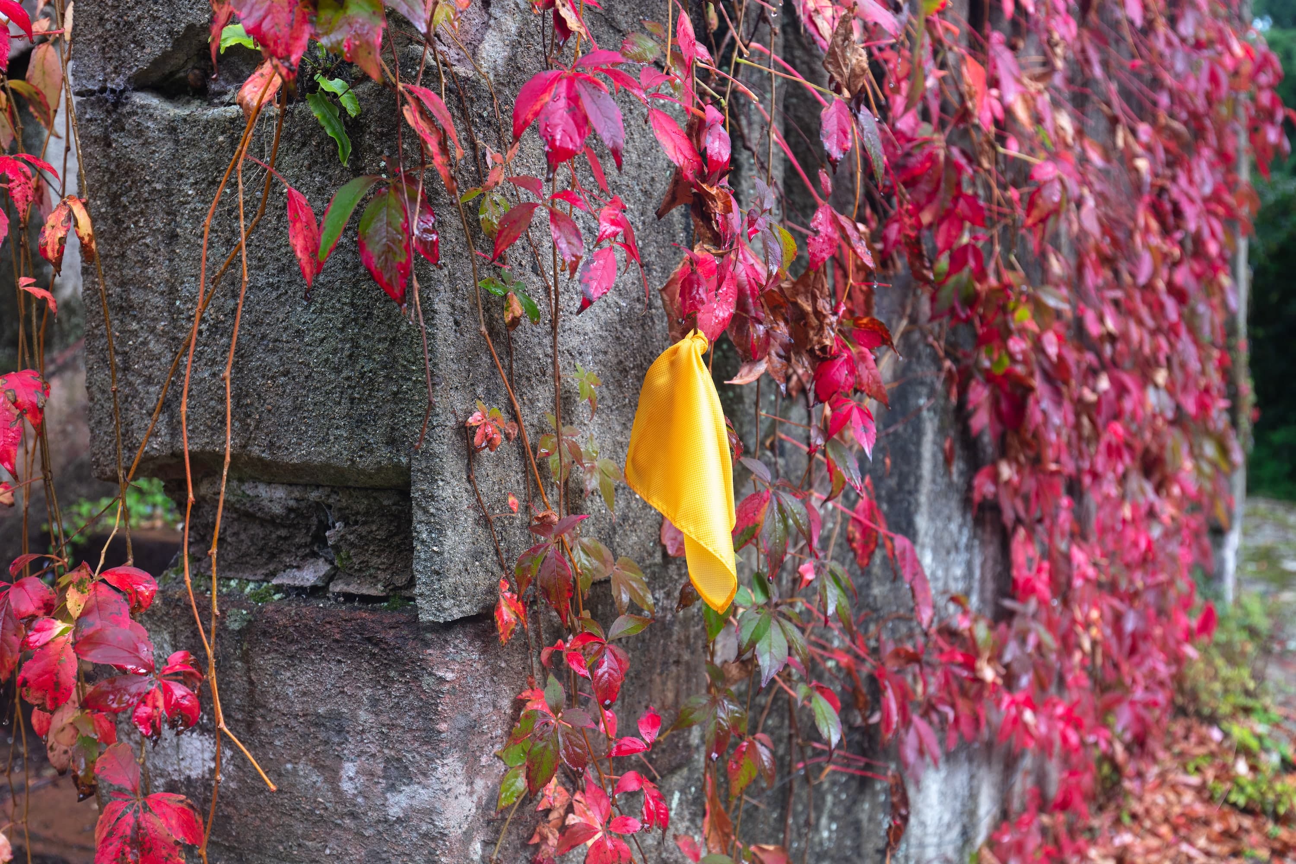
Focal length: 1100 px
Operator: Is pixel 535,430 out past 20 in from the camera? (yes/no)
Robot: Yes
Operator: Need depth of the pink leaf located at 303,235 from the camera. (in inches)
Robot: Approx. 38.6 in
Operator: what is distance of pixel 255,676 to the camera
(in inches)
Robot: Approx. 44.2 in
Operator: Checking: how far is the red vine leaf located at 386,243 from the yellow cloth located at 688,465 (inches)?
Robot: Approx. 13.9 in
